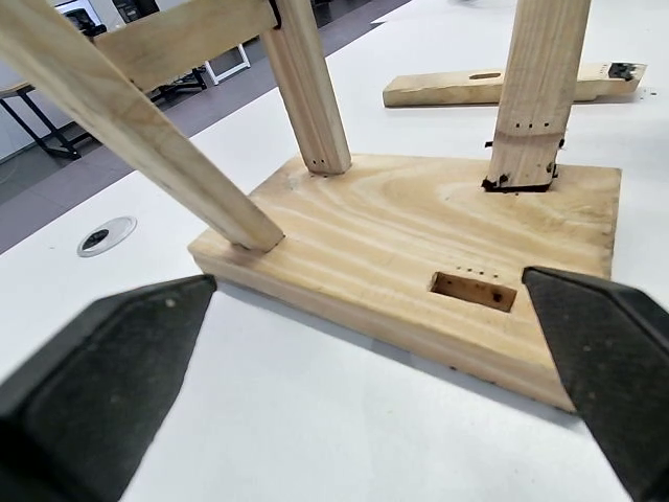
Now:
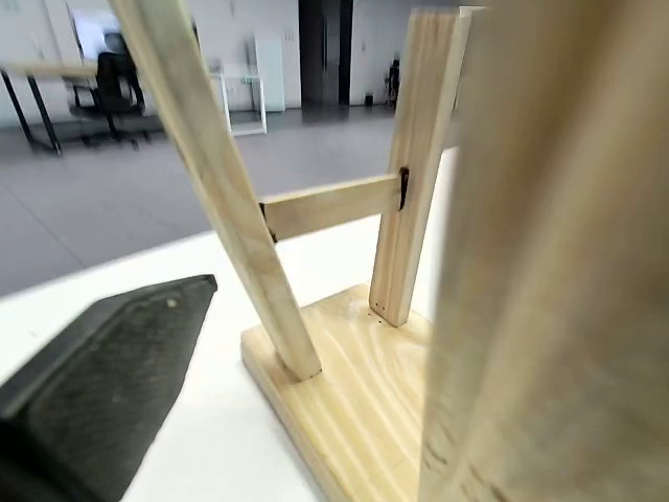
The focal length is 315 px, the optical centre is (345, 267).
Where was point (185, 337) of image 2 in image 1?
on the gripper
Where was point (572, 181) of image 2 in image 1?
out of view
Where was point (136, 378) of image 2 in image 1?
on the gripper
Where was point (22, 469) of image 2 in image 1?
on the gripper
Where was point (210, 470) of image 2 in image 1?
hidden
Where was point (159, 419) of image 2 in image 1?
on the gripper
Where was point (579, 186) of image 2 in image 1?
out of view
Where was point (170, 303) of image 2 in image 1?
on the gripper
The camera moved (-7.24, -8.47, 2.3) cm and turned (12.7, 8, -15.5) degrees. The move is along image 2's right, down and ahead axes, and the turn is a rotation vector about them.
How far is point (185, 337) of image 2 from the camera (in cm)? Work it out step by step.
Match in image 1: it moves with the camera, so can't triangulate
Estimated depth ~ 7.5 cm
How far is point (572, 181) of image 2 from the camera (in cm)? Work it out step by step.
Match in image 1: out of view, so can't triangulate
Estimated depth ~ 3.9 cm
